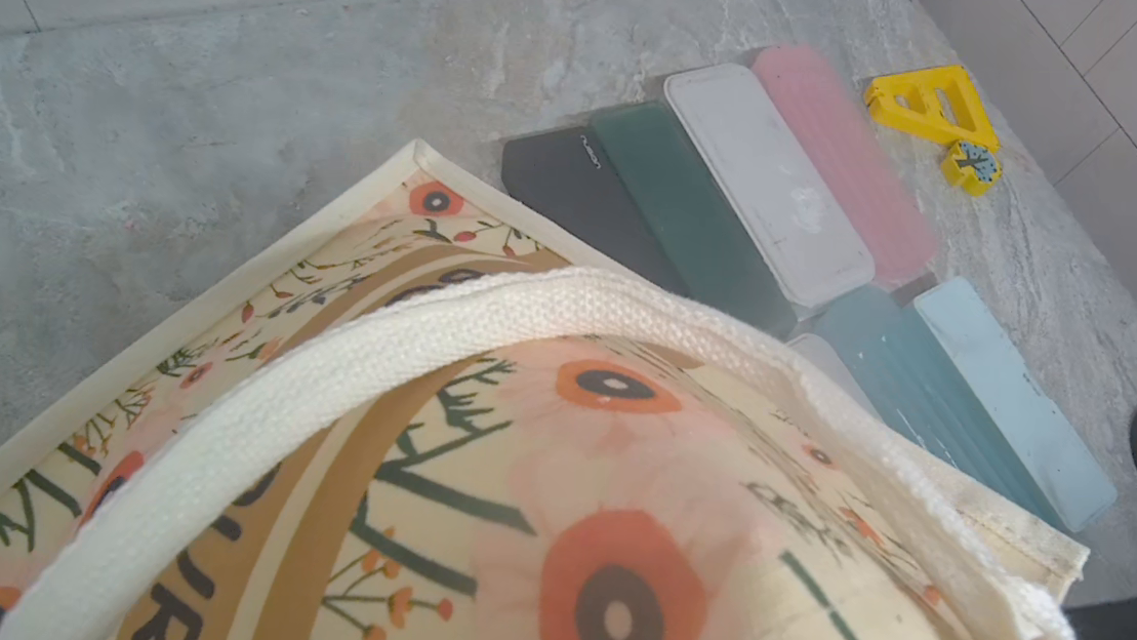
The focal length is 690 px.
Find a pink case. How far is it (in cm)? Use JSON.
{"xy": [826, 119], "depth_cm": 56.1}
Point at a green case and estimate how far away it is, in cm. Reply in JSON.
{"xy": [662, 170], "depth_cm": 48.1}
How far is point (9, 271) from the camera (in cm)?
35.2
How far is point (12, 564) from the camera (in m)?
0.29
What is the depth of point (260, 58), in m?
0.44
